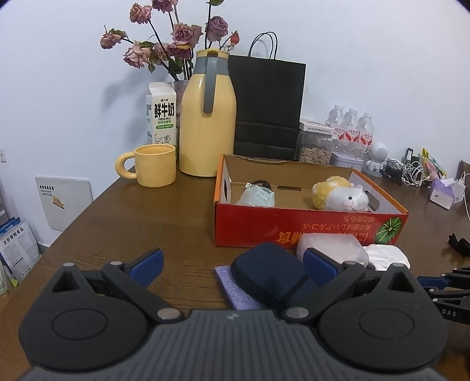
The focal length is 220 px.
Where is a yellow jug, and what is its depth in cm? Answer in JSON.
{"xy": [206, 117], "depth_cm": 46.3}
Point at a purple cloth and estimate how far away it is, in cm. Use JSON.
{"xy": [235, 290], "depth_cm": 20.4}
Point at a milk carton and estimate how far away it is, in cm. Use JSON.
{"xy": [162, 114], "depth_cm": 54.4}
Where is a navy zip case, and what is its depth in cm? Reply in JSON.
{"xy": [270, 275], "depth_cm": 20.3}
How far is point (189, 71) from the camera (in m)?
0.543
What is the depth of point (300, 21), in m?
0.543
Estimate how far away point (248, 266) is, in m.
0.214
